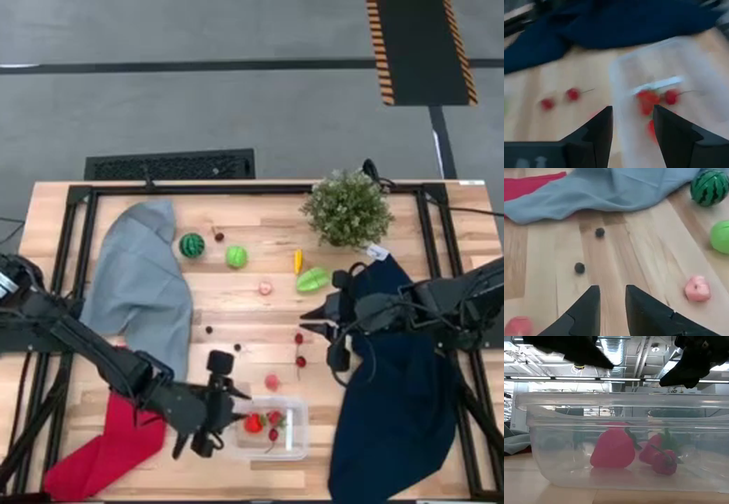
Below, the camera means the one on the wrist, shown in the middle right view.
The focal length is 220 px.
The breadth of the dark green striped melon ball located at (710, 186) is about 6 cm.
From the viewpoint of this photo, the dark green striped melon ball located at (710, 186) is 35 cm away.
